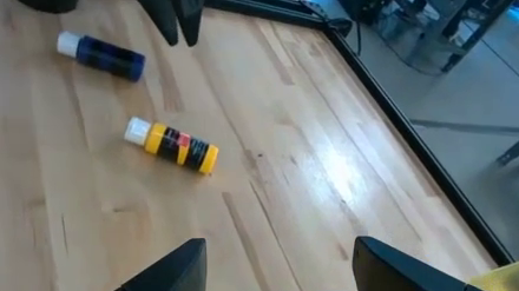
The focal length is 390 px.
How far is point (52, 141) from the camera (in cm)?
38.8
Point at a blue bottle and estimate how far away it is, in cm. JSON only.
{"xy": [103, 55], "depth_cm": 46.5}
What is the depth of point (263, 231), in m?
0.430
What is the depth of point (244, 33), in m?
0.696
